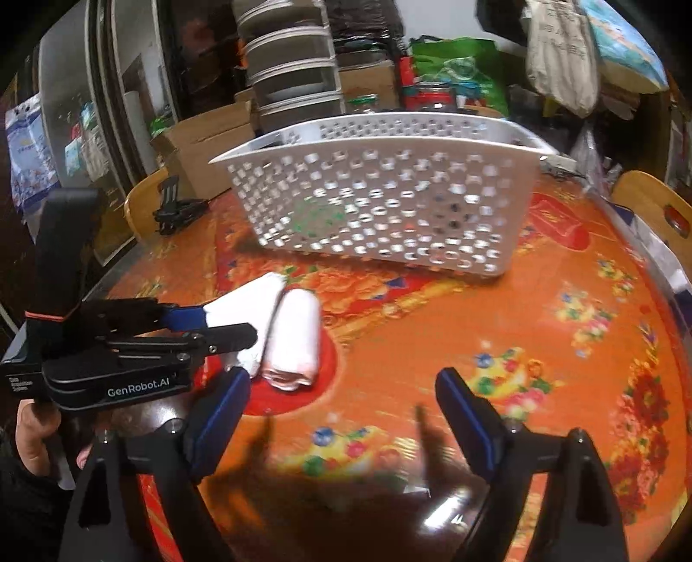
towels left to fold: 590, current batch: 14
Which is further into the scene, the pink roll at <294, 341> or the white towel at <246, 311>?
The white towel
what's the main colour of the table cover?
it's mostly orange.
how far apart the black clip stand at <177, 207> and the pink roll at <294, 341>
42.2 cm
is the round table at <562, 337> behind the black clip stand at <177, 207> depth-wise
True or false?
False
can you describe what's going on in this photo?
a table with a patterned cover holds a plastic basket full of holes and a couple of rolled-up cloths. black gripper parts reach in from the left and the bottom, and a hand is partly visible at the left edge. the background is cluttered with boxes, bags and a stack of drawers.
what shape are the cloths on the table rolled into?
they're rolled into cylinders.
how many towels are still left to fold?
there are 590 towels left to fold.
Work out how far the point at <488, 322> is from the camera's viewpoint.
18.3 cm
